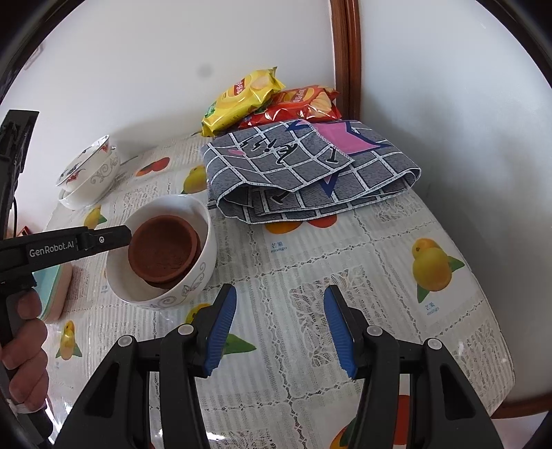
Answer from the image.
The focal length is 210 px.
Prompt: Where along the depth axis is point (435, 292), counting from the camera?
A: 14.4 inches
B: 31.5 inches
C: 6.6 inches
Response: C

Prompt: Say whether point (208, 68) is located less than 6 inches from the camera that shot this.
A: No
B: Yes
Response: A

Prompt: Need depth of point (143, 219) from the camera.
A: 5.5 inches
B: 7.9 inches
Response: B

Prompt: Distance from point (143, 219) to point (429, 207)?
A: 31.5 inches
B: 19.5 inches
Response: B

Prompt: Not the pixel distance, the real one: how far is point (435, 292) from point (208, 68)?
A: 23.1 inches
B: 44.4 inches
Response: A

